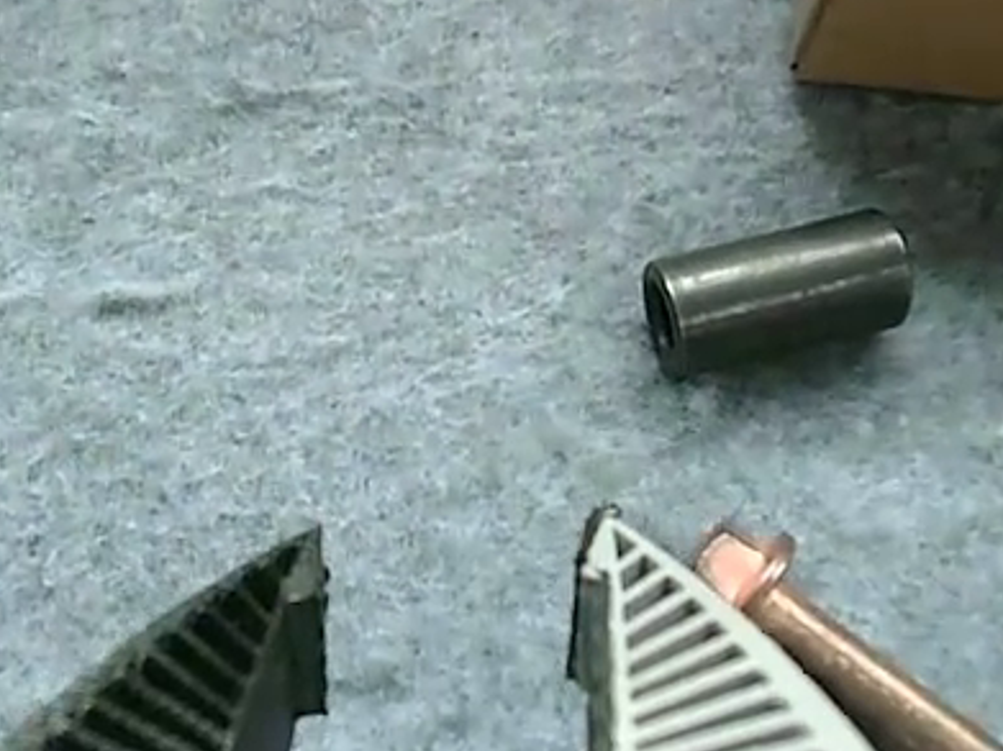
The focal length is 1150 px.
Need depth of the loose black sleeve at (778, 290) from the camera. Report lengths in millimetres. 163
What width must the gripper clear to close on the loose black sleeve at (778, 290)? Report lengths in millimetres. 17
